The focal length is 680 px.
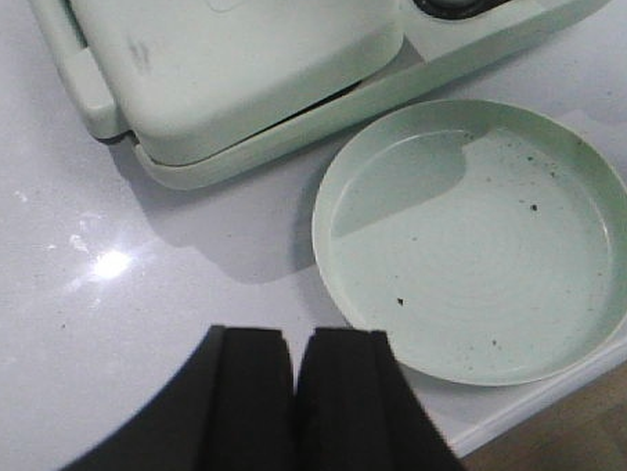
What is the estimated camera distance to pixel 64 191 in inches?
17.16

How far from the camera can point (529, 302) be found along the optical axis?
38.3 centimetres

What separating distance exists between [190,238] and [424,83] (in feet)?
0.565

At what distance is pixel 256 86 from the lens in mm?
352

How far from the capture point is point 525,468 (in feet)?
3.527

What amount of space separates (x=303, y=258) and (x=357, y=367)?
1.012ft

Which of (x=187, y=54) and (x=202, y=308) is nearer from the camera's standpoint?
(x=187, y=54)

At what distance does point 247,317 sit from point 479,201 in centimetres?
15.6

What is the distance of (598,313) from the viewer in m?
0.377

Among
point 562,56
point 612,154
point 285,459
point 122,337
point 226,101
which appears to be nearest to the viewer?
point 285,459

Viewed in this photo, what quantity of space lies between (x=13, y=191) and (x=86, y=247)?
6.8 centimetres

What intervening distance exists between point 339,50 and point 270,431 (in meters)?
0.298

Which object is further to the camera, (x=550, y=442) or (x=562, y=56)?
(x=550, y=442)

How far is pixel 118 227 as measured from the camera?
422 mm

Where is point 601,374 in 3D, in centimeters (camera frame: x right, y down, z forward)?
(15.5, 7.5, 37.3)

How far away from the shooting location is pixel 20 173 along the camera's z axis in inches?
17.45

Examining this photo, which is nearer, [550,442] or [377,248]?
[377,248]

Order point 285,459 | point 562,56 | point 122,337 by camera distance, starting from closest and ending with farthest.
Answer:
point 285,459 → point 122,337 → point 562,56

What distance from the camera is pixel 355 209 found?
0.414 metres

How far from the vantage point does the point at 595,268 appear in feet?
1.283

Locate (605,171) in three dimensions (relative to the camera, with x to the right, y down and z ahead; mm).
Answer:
(171, -38, 404)

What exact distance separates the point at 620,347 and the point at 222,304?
222 mm

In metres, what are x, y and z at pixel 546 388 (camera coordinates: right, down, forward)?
(0.123, 0.081, 0.367)
